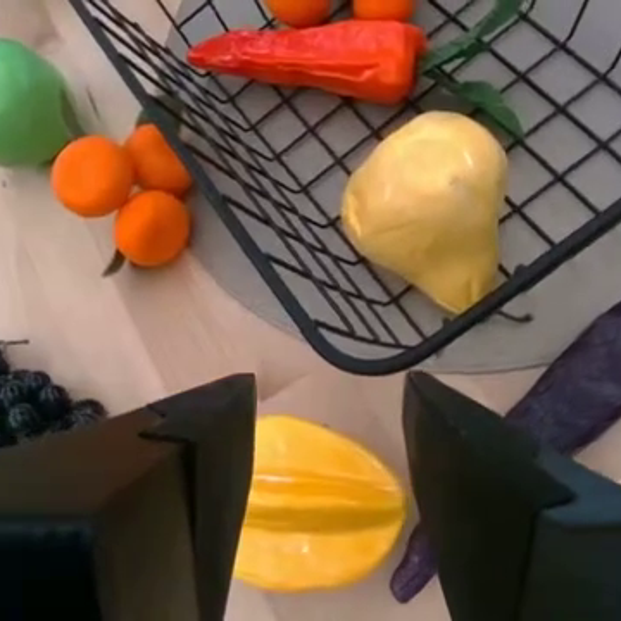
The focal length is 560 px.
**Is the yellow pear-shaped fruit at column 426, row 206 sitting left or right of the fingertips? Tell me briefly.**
Confirmed: right.

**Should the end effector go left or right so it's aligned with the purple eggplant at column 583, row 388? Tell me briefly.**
Right.

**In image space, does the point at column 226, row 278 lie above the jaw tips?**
Yes.

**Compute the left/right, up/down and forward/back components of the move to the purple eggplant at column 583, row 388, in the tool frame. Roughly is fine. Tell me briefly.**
Go 11 centimeters right, 5 centimeters down and 9 centimeters forward.

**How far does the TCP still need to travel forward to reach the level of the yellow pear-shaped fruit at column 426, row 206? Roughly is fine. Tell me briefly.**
12 centimeters or so.

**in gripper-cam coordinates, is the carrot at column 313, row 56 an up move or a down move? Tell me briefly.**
I'd say up.

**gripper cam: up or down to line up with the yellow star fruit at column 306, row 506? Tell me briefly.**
Down in the wrist-cam view.

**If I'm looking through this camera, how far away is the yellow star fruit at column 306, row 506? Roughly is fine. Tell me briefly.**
It's roughly 20 centimeters from the lens.

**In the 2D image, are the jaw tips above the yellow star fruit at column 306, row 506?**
Yes.

